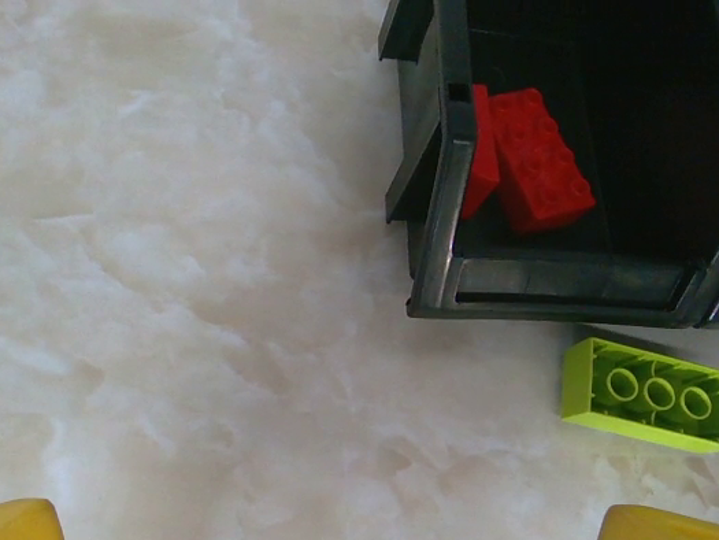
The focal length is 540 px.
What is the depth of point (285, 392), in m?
0.211
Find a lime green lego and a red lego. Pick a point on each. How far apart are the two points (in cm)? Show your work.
Lime green lego: at (622, 389), depth ~ 21.8 cm
Red lego: at (545, 195), depth ~ 23.1 cm
Difference across the image ~ 8.6 cm
Depth difference = 23.1 - 21.8 = 1.3 cm
Total distance = sqrt(difference across the image**2 + depth difference**2) = sqrt(8.6**2 + 1.3**2) = 8.7 cm
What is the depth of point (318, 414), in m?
0.210
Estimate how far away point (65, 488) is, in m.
0.189
